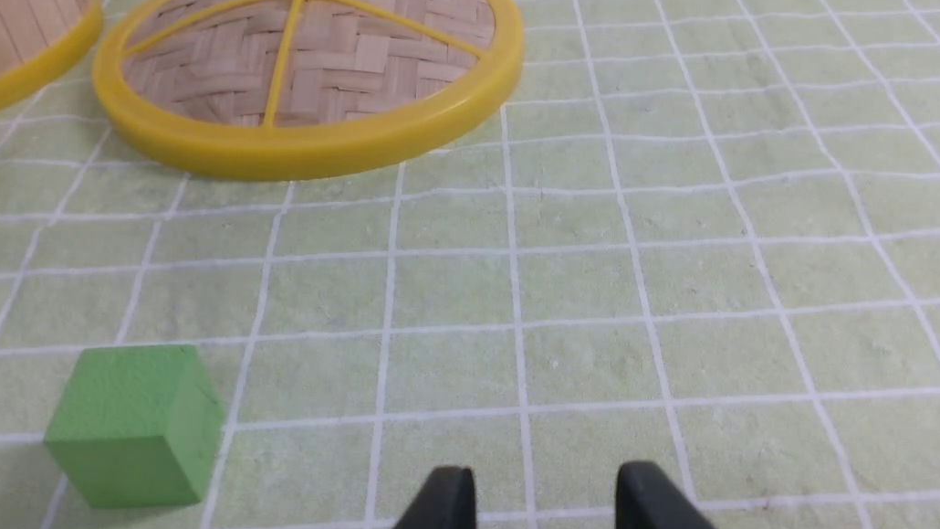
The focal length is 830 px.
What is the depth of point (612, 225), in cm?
34.4
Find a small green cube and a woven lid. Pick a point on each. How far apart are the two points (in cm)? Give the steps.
Small green cube: at (132, 432), depth ≈ 23.0 cm
Woven lid: at (371, 58), depth ≈ 40.1 cm
Gap across the image ≈ 16.1 cm
Depth gap = 40.1 - 23.0 = 17.1 cm
Total distance = √(gap across the image² + depth gap²) = √(16.1² + 17.1²) = 23.5 cm
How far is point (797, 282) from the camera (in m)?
0.315
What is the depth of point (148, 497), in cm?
24.9
